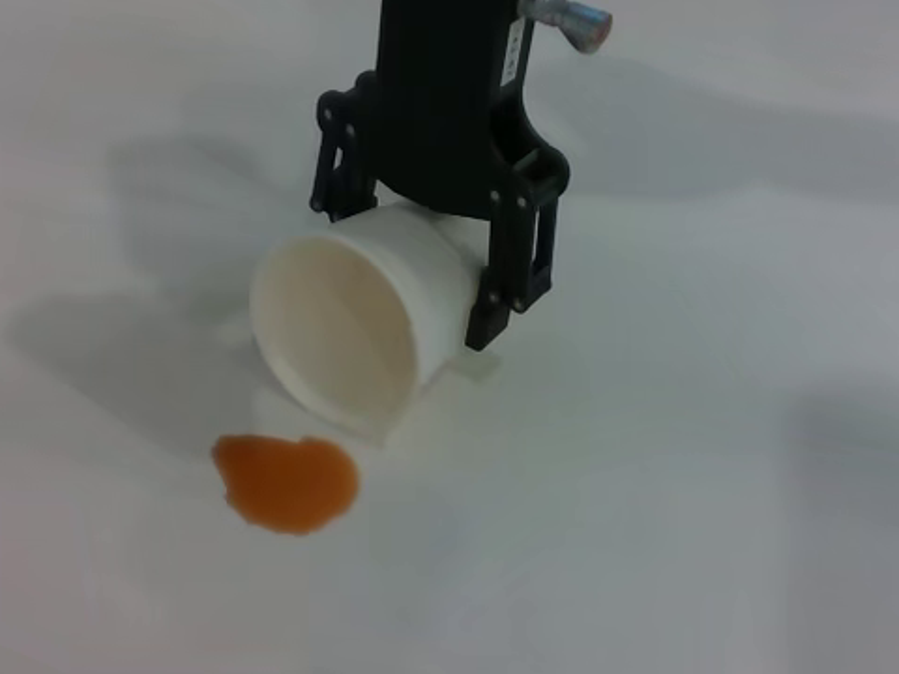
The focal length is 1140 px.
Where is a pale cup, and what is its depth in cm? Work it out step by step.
Location: (334, 328)
Edge pixels: (284, 389), (443, 230)
Size in the image = sqrt((443 - 284)^2 + (389 - 230)^2) = 225 px
Actual size: about 8.1 cm
Depth = focal length * actual size / size in the image = 1140 * 8.1 / 225 = 41.0 cm
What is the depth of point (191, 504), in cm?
37.1
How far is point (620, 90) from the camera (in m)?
0.596
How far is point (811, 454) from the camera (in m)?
0.419
